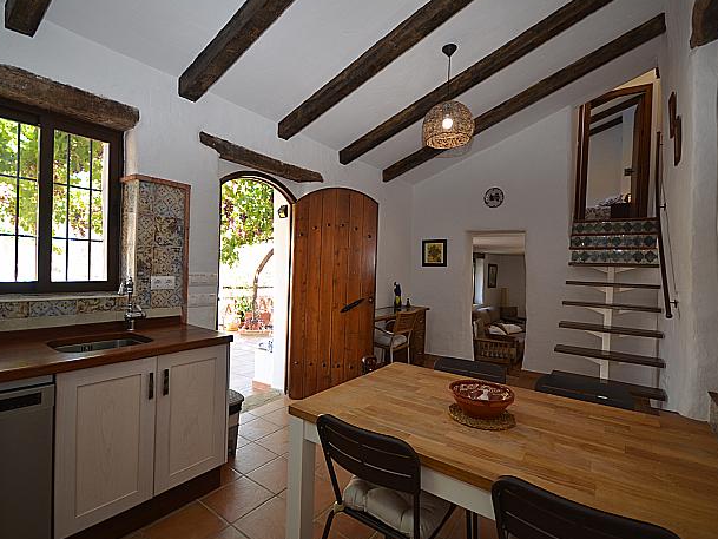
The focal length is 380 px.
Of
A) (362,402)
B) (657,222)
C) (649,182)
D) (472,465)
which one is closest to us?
(472,465)

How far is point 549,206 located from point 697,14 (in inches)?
121

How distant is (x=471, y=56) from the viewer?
11.0 feet

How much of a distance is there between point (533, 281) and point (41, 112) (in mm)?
5185

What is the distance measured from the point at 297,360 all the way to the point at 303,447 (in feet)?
7.82

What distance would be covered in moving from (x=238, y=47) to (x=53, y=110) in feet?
3.76

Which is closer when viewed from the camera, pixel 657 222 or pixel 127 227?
pixel 127 227

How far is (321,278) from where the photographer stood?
3959mm

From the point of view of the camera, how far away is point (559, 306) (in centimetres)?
493

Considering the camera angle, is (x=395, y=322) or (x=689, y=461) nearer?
(x=689, y=461)

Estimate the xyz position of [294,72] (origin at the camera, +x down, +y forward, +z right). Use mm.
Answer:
(-1530, 2961, -506)

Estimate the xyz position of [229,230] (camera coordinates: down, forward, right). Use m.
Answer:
(-0.68, 6.63, -2.27)

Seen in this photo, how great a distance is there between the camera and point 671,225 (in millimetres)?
3085

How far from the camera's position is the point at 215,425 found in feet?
7.58

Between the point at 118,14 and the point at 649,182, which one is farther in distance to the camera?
the point at 649,182

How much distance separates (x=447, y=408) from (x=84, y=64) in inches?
109

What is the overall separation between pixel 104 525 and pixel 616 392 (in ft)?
8.63

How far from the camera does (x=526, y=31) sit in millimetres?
3252

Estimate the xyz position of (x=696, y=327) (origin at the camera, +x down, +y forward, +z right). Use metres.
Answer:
(0.32, 2.15, 1.85)

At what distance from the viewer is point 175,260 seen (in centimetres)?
271

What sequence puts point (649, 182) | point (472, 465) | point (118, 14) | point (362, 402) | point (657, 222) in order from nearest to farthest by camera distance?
point (472, 465) < point (362, 402) < point (118, 14) < point (657, 222) < point (649, 182)

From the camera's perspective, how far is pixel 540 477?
113cm

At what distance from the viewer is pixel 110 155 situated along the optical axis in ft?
8.20
